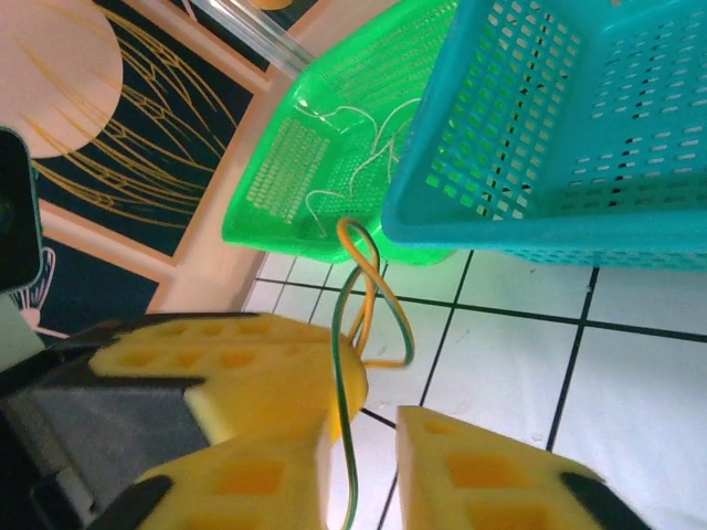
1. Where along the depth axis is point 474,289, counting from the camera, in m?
0.324 metres
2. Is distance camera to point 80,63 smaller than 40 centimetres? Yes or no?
no
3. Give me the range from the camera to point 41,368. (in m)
0.112 metres
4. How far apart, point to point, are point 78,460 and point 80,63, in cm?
68.4 centimetres
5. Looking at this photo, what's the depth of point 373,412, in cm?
35.1 centimetres
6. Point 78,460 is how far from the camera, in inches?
3.6 inches
